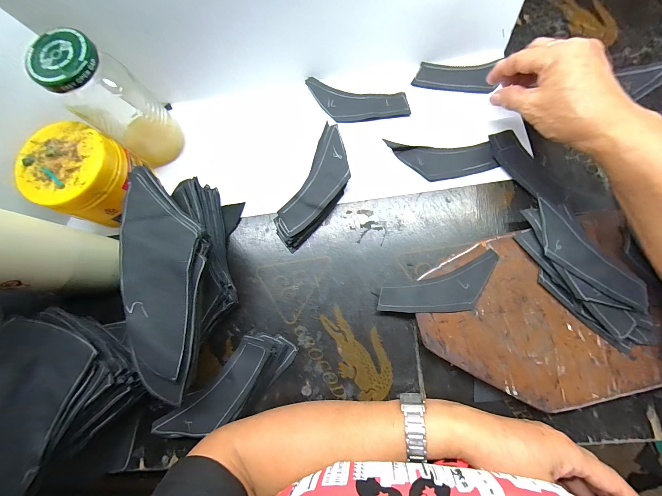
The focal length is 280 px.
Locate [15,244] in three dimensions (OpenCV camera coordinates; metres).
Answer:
(-0.314, -0.004, 0.277)

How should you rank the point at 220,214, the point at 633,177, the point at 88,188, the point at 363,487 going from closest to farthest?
the point at 363,487, the point at 633,177, the point at 88,188, the point at 220,214

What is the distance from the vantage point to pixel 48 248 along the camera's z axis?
1.092ft

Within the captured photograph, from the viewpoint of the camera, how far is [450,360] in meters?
0.284

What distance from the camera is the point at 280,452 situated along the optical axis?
236 mm

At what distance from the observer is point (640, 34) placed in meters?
0.350

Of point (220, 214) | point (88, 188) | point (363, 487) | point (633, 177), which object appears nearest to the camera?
point (363, 487)

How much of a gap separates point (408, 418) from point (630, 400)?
0.233 m

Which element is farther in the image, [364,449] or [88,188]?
[88,188]

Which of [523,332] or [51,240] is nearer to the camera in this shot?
[523,332]

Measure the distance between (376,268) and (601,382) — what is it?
9.42 inches

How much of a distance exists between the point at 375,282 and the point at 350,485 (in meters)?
0.184

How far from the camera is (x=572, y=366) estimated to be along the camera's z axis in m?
0.272

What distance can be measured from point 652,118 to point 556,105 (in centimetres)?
6.4

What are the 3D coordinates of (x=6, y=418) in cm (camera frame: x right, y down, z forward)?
(-27.7, 14.6, 23.8)

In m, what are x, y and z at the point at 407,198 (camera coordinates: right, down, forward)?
(0.092, -0.060, 0.337)

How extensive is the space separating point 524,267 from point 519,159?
0.134m

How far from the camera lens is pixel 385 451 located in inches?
9.33

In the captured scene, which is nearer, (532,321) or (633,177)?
(633,177)

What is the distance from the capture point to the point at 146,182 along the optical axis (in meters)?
0.269

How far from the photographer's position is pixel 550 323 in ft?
0.921

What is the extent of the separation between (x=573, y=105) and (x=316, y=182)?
24.1 centimetres

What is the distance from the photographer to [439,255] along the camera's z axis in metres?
0.324
